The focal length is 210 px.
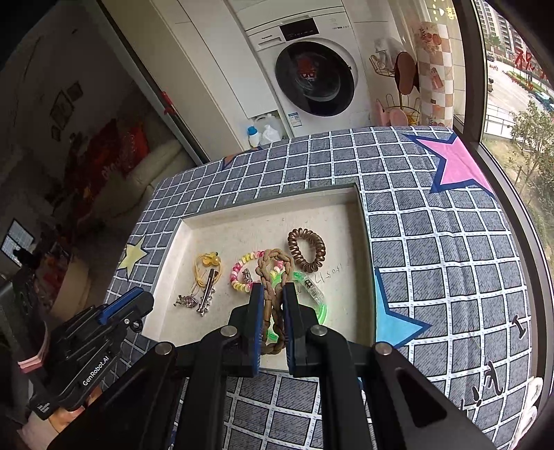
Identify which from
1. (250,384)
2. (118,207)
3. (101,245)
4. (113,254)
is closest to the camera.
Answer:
(250,384)

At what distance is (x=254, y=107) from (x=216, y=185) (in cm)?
115.0

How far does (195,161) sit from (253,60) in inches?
31.49

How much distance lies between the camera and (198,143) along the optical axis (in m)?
1.123

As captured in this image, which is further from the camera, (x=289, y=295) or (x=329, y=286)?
(x=329, y=286)

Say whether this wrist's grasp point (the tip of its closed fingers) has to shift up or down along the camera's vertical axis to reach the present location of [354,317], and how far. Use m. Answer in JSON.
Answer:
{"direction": "down", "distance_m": 0.044}

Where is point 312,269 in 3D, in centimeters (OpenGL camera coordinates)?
(4.4, -3.5, -22.3)

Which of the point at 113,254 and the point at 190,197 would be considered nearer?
the point at 190,197

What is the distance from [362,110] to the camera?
1.089m

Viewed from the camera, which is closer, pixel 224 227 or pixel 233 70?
pixel 224 227

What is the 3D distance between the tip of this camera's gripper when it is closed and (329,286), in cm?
10.9

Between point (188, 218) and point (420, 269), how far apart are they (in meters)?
0.347

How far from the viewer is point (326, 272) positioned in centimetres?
22.7

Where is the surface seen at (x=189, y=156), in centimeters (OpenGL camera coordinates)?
(-57.4, 56.1, -135.6)

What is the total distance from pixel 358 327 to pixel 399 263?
3.29 inches

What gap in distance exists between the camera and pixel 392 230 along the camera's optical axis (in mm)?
226

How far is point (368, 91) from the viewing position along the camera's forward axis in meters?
0.967

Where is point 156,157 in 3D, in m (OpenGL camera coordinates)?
(-0.694, 0.478, -1.095)

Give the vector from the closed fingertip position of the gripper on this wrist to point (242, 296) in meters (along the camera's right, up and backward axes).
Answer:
(-0.036, -0.036, -0.121)

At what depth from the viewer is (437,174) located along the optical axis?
9.31 inches

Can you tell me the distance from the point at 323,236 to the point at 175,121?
1.252 m

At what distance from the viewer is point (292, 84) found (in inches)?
40.89

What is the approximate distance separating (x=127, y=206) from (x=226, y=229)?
4.009 ft

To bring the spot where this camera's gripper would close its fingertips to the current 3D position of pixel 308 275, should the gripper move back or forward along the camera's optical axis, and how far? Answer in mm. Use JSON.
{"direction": "forward", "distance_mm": 104}

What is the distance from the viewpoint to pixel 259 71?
1.035 m

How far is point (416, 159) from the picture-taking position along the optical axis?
268 millimetres

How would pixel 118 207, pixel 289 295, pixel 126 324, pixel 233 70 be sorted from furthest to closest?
pixel 118 207 → pixel 233 70 → pixel 126 324 → pixel 289 295
